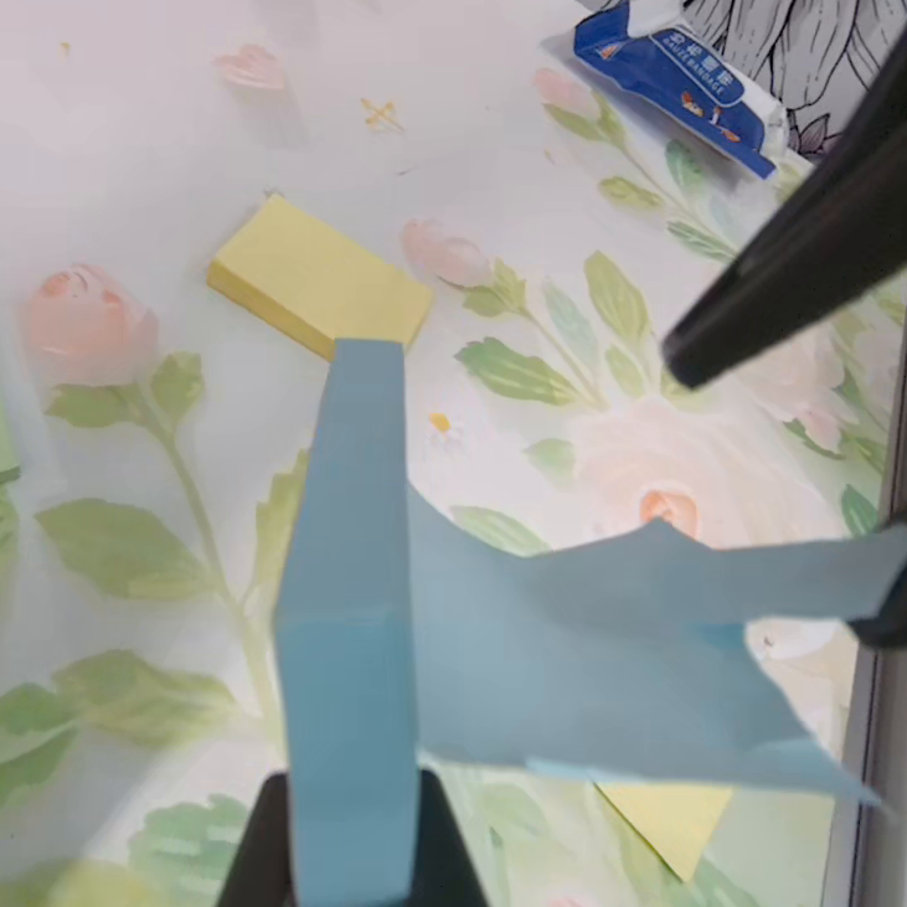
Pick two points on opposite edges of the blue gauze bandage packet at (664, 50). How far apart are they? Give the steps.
Actual span: about 12.2 cm
Opposite edges: (603, 11), (777, 121)
Span in pixels = sqrt((777 - 603)^2 + (121 - 11)^2) = 206 px
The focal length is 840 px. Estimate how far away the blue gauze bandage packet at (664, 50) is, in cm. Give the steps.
Distance from the camera = focal length * actual span / span in pixels = 840 * 12.2 / 206 = 49.7 cm
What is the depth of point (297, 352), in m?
0.308
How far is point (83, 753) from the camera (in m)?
0.205
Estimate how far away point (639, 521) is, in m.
0.314
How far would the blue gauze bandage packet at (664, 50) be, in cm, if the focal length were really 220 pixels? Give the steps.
Distance from the camera = focal length * actual span / span in pixels = 220 * 12.2 / 206 = 13.0 cm
